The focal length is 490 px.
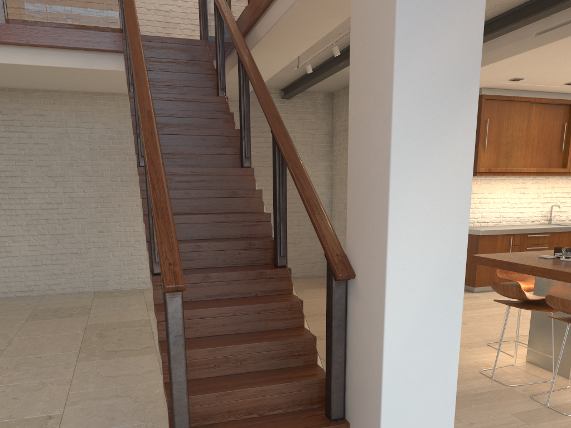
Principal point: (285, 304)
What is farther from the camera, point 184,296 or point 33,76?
point 33,76

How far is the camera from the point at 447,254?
2.37m

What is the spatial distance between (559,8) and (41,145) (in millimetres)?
6325

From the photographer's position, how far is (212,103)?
5037 mm

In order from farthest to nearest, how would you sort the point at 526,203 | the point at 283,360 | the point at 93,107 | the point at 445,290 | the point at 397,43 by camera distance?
1. the point at 526,203
2. the point at 93,107
3. the point at 283,360
4. the point at 445,290
5. the point at 397,43

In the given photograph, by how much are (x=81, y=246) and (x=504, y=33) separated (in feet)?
19.7

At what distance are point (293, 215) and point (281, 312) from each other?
67 cm

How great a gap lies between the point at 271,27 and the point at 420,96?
2.68 m

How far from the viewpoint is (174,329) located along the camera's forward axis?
95.7 inches

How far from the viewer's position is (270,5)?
4211mm

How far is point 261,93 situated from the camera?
3711 millimetres

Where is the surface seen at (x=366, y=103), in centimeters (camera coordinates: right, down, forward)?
(39, -97, 234)

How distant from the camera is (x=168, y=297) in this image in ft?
7.83

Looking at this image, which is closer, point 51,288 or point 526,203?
point 51,288

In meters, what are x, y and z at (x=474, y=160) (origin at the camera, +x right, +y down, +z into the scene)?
(2.65, -2.02, 6.80)

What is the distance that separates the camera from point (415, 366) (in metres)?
2.45

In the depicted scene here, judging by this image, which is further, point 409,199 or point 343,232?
point 343,232

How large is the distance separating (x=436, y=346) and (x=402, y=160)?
93 cm

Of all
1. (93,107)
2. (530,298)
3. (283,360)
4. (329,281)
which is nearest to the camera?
(329,281)

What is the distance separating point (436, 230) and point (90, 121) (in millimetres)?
6222

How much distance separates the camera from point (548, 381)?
3.79 meters

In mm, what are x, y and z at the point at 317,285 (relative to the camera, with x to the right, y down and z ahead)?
(196, -116, 2968)

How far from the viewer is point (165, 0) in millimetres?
6903
